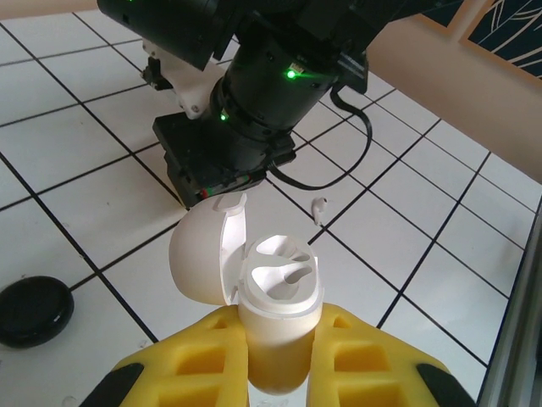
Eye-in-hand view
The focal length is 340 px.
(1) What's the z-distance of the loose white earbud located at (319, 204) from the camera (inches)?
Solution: Roughly 14.8 inches.
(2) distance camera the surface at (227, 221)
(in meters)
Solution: The camera is 0.081 meters from the surface at (227, 221).
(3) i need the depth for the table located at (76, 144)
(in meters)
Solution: About 0.348 meters.
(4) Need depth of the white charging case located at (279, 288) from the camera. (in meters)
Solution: Approximately 0.085 meters.
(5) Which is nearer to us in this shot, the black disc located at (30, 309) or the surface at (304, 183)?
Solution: The black disc located at (30, 309) is in front.
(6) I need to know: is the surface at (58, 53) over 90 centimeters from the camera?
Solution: no
